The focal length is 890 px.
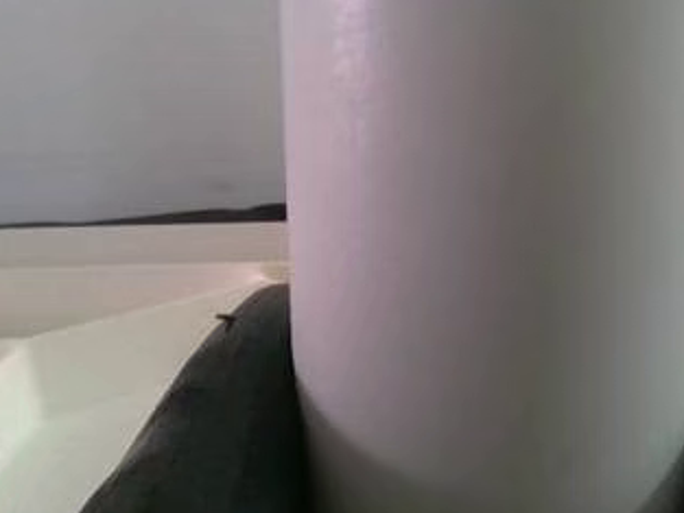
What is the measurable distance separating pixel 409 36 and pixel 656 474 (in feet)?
0.12

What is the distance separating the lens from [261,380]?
0.231 feet

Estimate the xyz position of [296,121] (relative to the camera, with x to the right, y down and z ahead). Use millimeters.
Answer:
(-3, -10, 66)

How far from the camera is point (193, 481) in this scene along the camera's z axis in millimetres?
61

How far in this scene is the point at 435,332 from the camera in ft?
0.20

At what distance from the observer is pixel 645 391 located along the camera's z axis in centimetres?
6.1

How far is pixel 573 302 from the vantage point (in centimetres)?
5.8

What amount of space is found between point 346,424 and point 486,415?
0.01 metres

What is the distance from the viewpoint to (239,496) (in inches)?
2.37

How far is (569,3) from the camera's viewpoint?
54 millimetres

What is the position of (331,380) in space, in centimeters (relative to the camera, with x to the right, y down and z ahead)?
(-0.1, 0.9, 6.6)

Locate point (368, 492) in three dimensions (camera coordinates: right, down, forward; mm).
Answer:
(2, 18, 66)

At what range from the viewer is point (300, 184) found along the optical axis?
6.7 cm

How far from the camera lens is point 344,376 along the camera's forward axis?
0.07 metres

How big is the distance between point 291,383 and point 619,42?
0.120 feet
